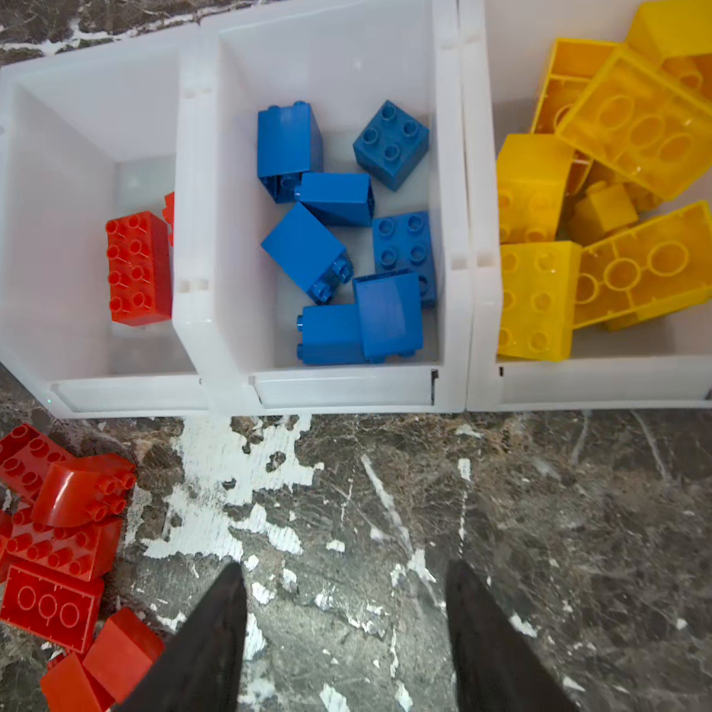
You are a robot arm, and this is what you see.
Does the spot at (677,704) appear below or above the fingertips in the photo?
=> below
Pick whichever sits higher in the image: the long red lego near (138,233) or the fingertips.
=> the long red lego near (138,233)
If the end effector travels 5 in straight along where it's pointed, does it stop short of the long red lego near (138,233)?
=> yes
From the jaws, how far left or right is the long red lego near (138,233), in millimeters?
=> left 132 mm
